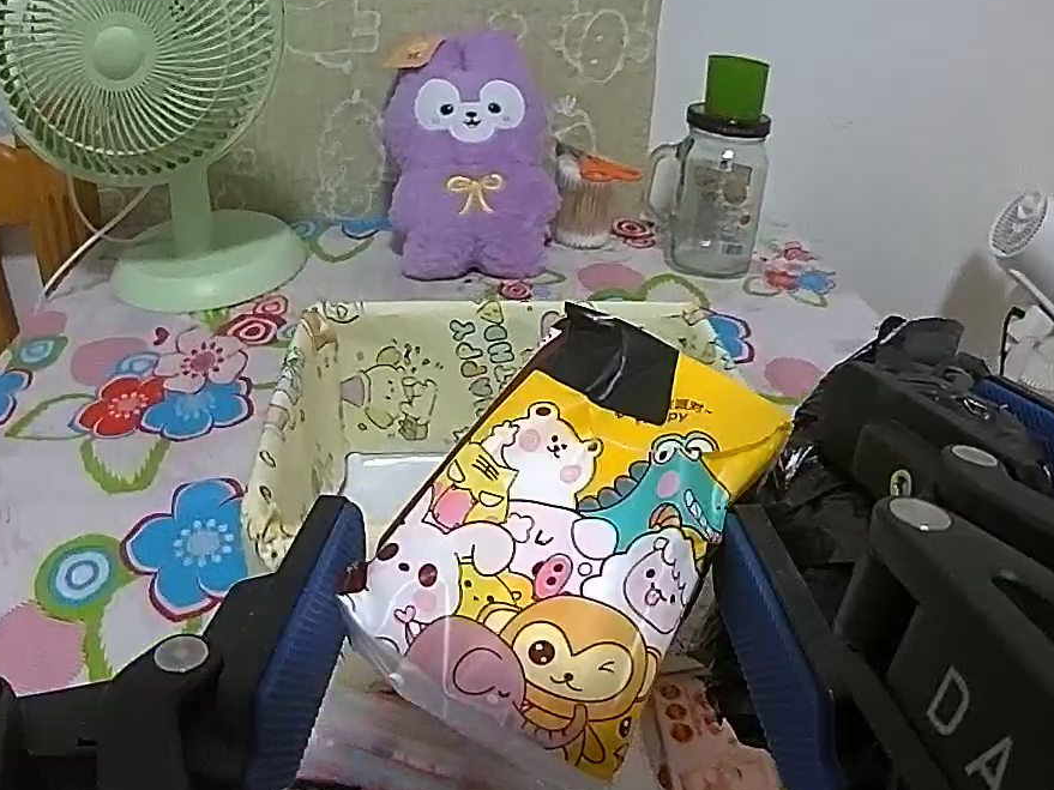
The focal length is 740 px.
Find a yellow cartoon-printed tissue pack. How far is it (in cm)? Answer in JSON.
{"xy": [523, 601], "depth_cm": 10.2}
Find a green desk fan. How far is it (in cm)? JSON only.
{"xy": [137, 26], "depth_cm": 38.3}
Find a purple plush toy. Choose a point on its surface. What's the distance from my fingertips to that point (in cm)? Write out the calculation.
Where the fingertips would meet: pixel (532, 513), depth ≈ 13.1 cm
Purple plush toy: pixel (463, 124), depth ≈ 57.9 cm
Ahead = object depth - fingertip depth = 57.9 - 13.1 = 44.8 cm
Right of the fingertips ≈ -5.6 cm
Down from the fingertips ≈ -19.3 cm
Total distance = √(ahead² + right² + down²) = √(44.8² + (-5.6)² + (-19.3)²) = 49.1 cm
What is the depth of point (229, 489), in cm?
36.1
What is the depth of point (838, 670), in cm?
6.6
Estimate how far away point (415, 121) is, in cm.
58.4
